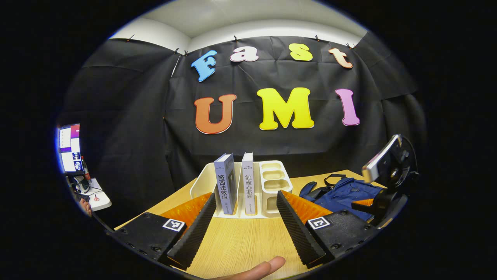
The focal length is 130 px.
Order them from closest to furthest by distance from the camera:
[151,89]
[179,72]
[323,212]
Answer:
[323,212]
[151,89]
[179,72]

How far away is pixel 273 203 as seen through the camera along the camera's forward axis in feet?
1.115

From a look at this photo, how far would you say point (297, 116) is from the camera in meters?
0.698

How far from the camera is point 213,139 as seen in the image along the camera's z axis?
2.533ft

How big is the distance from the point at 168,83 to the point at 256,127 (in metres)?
0.830

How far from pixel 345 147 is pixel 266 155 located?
55.8cm

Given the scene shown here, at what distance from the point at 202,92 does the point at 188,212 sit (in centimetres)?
88.2

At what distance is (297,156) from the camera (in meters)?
0.694

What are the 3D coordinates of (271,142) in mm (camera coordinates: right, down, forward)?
(144, 5, 727)

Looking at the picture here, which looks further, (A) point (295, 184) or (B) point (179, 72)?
(B) point (179, 72)

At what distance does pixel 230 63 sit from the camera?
742 mm

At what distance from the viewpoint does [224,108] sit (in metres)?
0.763

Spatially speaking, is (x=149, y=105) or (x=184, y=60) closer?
(x=149, y=105)

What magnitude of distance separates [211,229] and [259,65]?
103.9cm

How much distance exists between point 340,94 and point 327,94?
0.334ft

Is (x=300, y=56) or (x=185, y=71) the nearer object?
(x=300, y=56)

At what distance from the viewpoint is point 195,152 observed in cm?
78.6

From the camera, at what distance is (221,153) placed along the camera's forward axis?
2.514 ft

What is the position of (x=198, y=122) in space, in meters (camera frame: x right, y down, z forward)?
(-0.338, -0.153, 0.778)

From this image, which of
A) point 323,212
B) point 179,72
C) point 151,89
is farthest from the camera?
point 179,72

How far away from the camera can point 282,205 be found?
118 millimetres

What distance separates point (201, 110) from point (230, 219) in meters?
0.740

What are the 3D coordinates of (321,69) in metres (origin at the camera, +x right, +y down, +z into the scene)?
(0.552, -0.612, 0.639)
